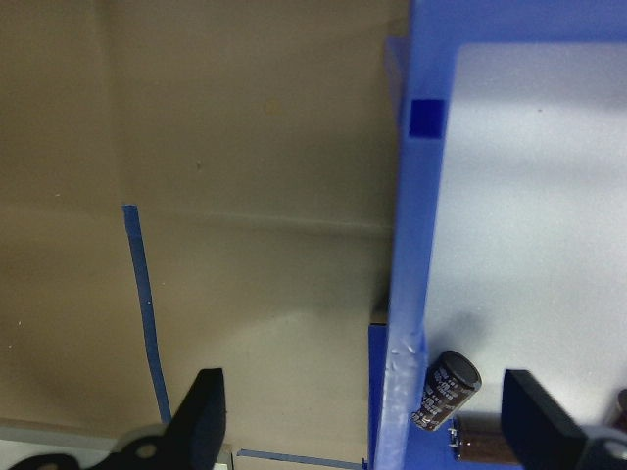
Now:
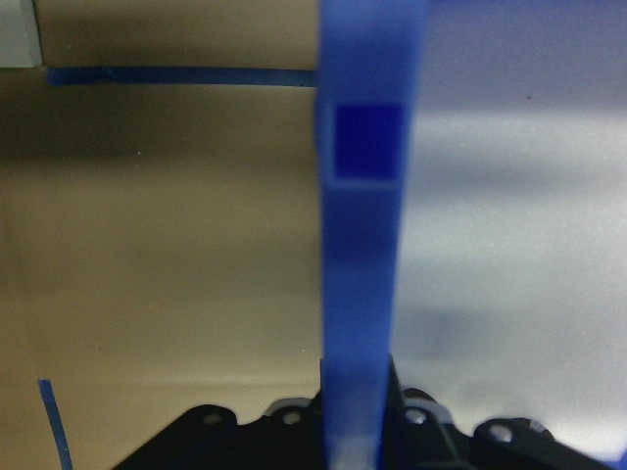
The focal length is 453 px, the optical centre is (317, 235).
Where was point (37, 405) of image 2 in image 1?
[120, 243]
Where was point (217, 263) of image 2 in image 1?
[367, 47]
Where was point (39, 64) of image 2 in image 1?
out of view
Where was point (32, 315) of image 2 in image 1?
[121, 114]
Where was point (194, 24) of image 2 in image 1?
out of view
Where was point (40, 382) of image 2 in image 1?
[125, 208]
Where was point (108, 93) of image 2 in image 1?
out of view
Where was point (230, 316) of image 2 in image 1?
[372, 134]
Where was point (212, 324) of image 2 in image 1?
[345, 145]
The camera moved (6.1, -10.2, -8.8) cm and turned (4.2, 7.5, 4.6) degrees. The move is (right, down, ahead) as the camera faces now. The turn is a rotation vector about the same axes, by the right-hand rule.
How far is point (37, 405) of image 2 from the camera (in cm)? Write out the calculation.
In image 1: (120, 243)
Lens distortion: small
Without the rotation = (120, 243) rotated by (-4.2, -7.5, -4.6) degrees = (46, 298)
Disparity in y = 298 - 405 = -107 px
Pixels from centre = 298 - 235 = 63 px
Depth = (focal length * move down - pixels from centre * move ahead) / disparity = (453 * (-10.2) - 63 * (-8.8)) / (-107) = (-4620.6 - (-554.4)) / (-107) = -4066.2 / (-107) = 38.0 cm
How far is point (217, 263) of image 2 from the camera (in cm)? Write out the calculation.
In image 1: (367, 47)
Lens distortion: small
Without the rotation = (367, 47) rotated by (-4.2, -7.5, -4.6) degrees = (294, 85)
Disparity in y = 85 - 263 = -178 px
Pixels from centre = 85 - 235 = -150 px
Depth = (focal length * move down - pixels from centre * move ahead) / disparity = (453 * (-10.2) - (-150) * (-8.8)) / (-178) = (-4620.6 - 1320) / (-178) = -5940.6 / (-178) = 33.4 cm
